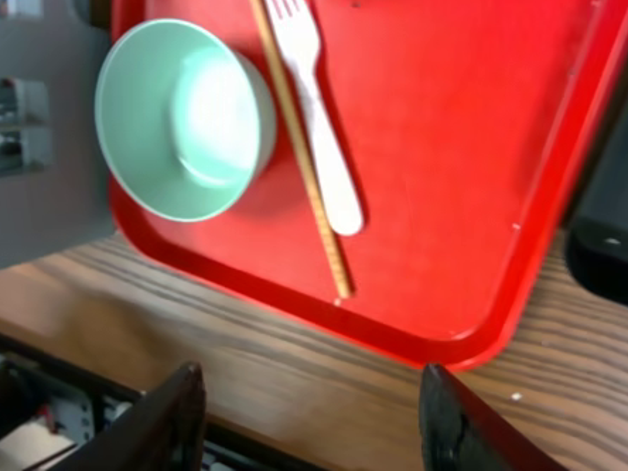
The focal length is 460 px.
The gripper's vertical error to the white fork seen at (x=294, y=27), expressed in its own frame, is 0.06 metres up.
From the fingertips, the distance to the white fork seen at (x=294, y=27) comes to 0.23 metres.
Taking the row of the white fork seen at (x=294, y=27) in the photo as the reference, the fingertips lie below it.
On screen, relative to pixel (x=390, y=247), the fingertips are lower.
